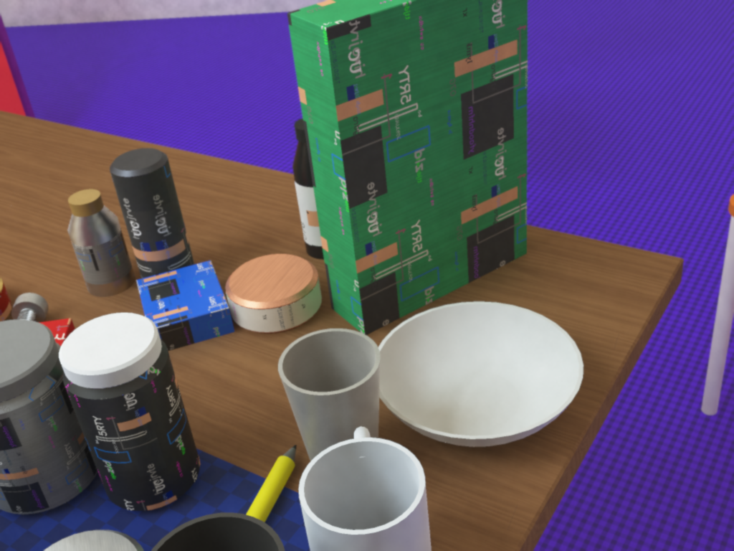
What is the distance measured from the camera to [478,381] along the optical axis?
2.299 feet

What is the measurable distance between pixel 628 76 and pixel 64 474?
2.78 m

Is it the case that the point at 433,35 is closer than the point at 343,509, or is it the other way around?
the point at 343,509

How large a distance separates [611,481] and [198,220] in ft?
3.15

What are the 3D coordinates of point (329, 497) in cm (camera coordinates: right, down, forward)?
(-2.4, 14.0, 55.2)

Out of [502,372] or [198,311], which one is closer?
[502,372]

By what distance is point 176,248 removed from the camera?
83.5cm

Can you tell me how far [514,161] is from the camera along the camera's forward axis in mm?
784

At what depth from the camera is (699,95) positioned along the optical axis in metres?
2.85

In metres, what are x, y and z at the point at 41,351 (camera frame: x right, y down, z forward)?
(-0.220, 0.052, 0.595)

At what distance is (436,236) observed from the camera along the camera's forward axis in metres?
0.77

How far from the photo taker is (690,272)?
205.5 cm

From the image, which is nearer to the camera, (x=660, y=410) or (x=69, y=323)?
(x=69, y=323)

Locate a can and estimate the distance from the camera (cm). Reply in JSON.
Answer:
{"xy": [151, 211], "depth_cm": 80.3}

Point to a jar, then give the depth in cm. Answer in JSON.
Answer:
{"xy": [130, 410], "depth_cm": 57.0}

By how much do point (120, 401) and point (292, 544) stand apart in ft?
0.49

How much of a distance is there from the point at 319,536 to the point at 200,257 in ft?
1.52

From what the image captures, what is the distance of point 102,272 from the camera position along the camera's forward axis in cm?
84.6

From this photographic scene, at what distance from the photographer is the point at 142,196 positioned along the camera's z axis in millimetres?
793
